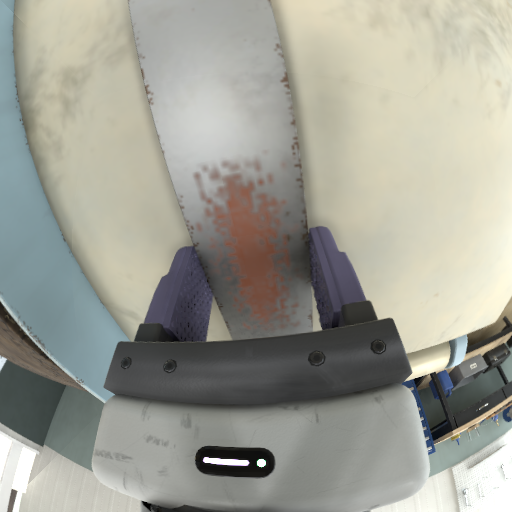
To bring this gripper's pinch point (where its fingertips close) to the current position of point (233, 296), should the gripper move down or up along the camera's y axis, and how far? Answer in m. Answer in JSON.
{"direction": "down", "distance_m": 0.021}

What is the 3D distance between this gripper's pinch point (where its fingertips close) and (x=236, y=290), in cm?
2.1

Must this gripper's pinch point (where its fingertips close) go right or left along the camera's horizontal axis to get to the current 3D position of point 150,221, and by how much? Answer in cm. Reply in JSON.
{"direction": "left", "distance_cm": 6.4}

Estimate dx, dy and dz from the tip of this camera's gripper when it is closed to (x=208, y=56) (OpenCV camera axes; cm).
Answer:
(-1.9, -8.4, -6.2)

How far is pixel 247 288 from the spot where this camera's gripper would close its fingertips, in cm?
1.7

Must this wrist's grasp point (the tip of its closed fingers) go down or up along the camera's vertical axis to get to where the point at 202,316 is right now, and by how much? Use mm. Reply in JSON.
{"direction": "down", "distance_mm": 28}

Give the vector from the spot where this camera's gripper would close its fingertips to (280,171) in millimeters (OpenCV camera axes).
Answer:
(11, -41, -33)

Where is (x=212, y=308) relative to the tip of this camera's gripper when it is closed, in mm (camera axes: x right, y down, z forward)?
(-33, 36, 40)

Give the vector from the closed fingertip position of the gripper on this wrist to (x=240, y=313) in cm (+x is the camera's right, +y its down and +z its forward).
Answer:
(-1.0, 3.4, 1.8)

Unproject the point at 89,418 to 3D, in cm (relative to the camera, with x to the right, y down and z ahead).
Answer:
(-209.0, 204.0, 190.9)

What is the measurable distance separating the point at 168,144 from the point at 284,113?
52 millimetres

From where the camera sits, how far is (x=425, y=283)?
15.6cm

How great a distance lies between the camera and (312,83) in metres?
0.087

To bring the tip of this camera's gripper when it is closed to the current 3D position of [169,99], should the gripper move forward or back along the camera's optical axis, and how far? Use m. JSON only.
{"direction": "back", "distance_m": 0.052}

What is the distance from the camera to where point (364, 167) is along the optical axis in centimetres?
11.0

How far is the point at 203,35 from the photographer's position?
6.3cm

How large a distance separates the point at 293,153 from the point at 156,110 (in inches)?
2.49

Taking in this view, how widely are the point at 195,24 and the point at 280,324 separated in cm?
17.6

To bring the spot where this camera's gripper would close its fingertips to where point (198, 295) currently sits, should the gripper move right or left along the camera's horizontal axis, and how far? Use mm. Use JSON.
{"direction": "left", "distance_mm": 30}

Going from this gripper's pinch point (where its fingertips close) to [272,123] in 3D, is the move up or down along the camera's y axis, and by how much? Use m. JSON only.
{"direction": "up", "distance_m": 0.059}
